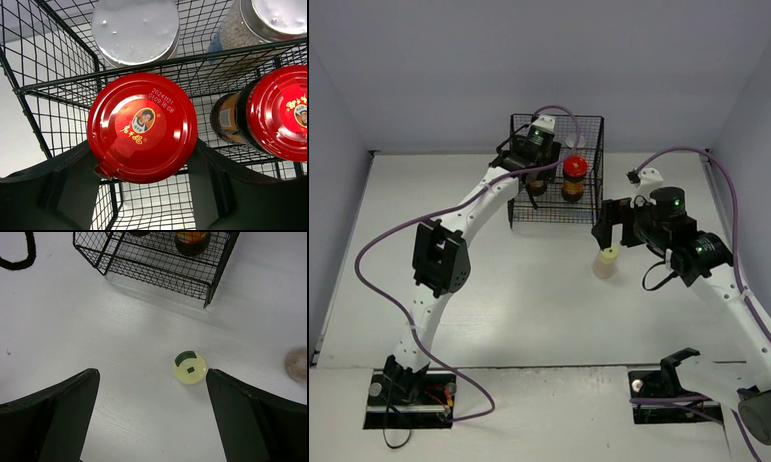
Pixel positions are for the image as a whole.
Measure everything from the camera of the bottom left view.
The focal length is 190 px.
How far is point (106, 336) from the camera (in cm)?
41.9
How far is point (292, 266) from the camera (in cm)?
35.3
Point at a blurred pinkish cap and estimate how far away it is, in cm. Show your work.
Location: (297, 364)
Opposite edges: (295, 348), (295, 381)
Span in pixels = 381 − 348 = 33 px
Physical span ≈ 5.8 cm
Distance = focal length × physical span / span in pixels = 190 × 5.8 / 33 = 33.4 cm
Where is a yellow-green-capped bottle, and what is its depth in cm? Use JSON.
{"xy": [190, 368], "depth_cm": 26.5}
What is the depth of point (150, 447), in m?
0.364
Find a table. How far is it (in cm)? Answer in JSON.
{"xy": [72, 304], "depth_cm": 45.2}
